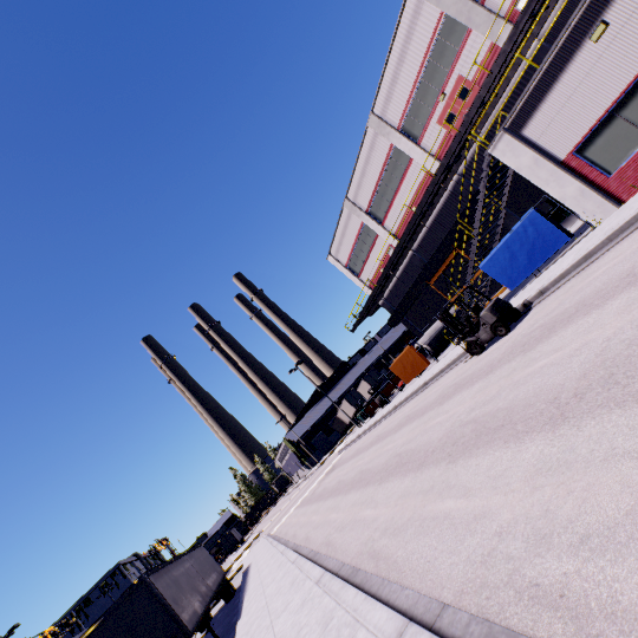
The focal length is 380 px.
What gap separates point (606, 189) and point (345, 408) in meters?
54.4

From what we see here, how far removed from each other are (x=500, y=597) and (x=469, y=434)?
5046mm

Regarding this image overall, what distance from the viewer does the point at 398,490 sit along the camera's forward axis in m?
9.72

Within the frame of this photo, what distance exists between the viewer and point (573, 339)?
754 centimetres

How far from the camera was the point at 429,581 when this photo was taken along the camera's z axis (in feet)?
16.3

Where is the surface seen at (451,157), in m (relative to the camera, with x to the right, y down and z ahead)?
(8.14, -9.80, 23.19)

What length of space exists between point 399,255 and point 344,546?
26.0 metres

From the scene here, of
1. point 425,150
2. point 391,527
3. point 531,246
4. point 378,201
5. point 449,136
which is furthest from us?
point 378,201

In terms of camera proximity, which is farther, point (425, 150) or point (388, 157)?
point (388, 157)

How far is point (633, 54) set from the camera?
10.9 meters

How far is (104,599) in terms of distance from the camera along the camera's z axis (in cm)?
7256

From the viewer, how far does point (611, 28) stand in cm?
1090

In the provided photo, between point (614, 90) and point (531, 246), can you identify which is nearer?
point (614, 90)

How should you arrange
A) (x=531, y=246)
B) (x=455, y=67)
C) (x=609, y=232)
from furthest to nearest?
(x=455, y=67)
(x=531, y=246)
(x=609, y=232)

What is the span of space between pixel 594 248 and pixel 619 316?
609 centimetres

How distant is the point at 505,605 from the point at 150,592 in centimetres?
1489

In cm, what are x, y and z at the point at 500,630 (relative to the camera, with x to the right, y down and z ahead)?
(157, 269, 323)

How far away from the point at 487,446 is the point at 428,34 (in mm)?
23752

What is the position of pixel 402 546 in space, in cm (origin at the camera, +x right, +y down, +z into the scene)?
(150, 406, 668)

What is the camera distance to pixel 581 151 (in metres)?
13.2

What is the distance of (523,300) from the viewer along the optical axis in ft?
47.3

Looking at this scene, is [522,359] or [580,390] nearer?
[580,390]

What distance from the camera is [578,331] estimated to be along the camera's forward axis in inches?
302
